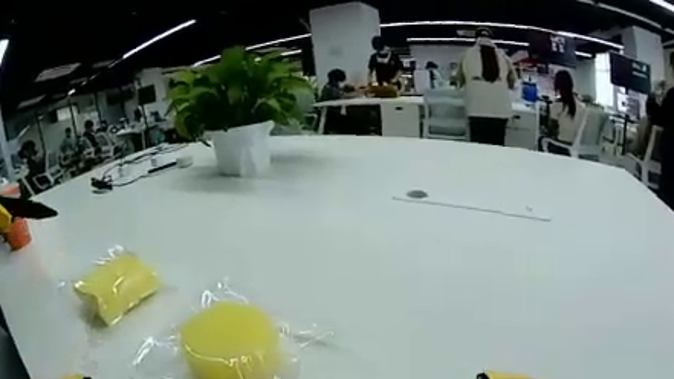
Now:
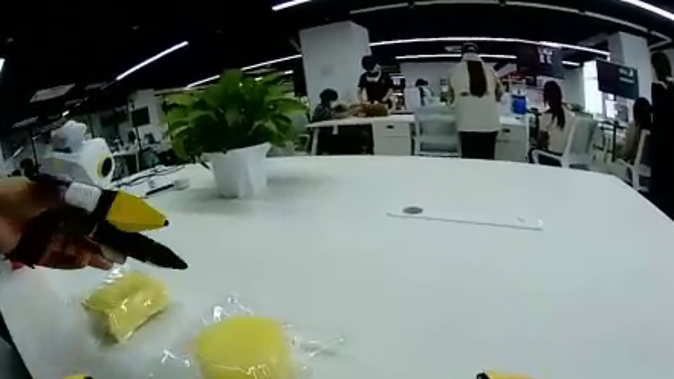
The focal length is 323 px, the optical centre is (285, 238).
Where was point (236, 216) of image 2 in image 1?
[237, 195]
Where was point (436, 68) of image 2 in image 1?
[447, 51]
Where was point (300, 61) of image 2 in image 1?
[309, 41]
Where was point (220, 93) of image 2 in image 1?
[223, 71]
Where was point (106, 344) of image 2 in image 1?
[95, 328]
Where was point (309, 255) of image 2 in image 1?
[307, 239]
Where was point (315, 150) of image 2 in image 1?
[322, 129]
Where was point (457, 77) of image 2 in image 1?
[469, 61]
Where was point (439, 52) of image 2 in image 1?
[450, 36]
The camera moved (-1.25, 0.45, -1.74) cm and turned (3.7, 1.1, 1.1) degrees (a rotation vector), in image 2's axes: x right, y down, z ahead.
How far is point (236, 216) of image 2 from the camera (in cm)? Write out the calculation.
Same point in image 1: (237, 195)
Lens distortion: small
Corrected for the turn = (237, 195) rotated by (-3.7, -1.1, -1.1) degrees = (230, 217)
Shift in x = 230 − 236 = -6 px, too small to triangulate
Estimated depth ≈ 69.5 cm
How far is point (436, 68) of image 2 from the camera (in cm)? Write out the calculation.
Same point in image 1: (447, 51)
Lens distortion: too large to triangulate
Estimated depth ≈ 527.9 cm
